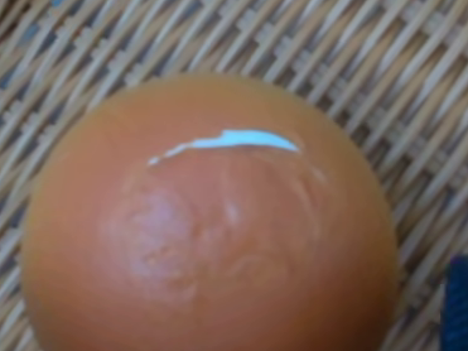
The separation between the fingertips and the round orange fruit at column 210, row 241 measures 0.016 meters.
